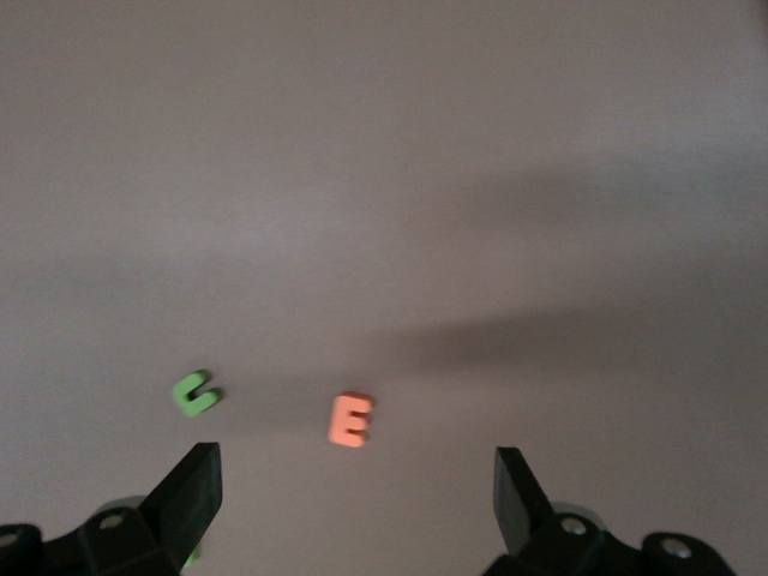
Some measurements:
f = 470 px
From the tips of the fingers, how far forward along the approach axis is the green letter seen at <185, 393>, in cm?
Roughly 13.0 cm.
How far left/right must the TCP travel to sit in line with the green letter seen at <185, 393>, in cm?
11.9 cm to the left.
